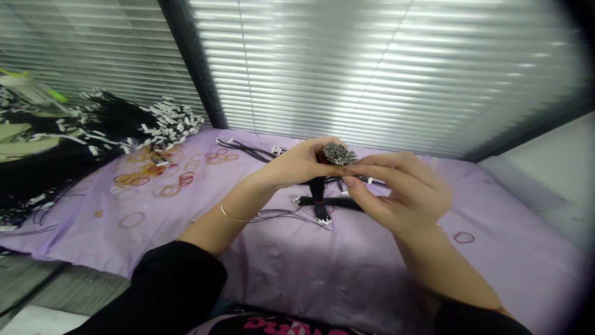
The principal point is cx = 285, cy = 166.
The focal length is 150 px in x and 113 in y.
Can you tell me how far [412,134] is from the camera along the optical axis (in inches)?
21.26

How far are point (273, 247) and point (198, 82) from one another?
2.189 ft

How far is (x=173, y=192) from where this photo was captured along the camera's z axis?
0.380 m

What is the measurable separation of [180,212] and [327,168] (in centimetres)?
35.6

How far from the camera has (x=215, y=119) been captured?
611 mm

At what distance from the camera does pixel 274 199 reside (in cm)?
38.0

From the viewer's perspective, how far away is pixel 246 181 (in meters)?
0.183

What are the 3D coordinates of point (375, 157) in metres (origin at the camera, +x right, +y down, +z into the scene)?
(0.087, -0.012, 0.142)

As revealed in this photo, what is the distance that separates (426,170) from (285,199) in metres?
0.302

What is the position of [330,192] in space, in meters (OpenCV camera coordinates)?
(0.125, 0.093, 0.407)

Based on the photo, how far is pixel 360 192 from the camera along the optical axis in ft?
0.455

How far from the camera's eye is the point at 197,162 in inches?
18.49

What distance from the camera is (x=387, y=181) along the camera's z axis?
0.127 m

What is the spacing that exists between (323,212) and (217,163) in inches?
14.57

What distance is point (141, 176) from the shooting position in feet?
1.360

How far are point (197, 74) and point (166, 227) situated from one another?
58.2 cm

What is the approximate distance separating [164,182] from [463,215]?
0.790 m

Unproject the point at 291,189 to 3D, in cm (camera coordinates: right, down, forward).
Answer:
(1.7, 8.3, 40.7)
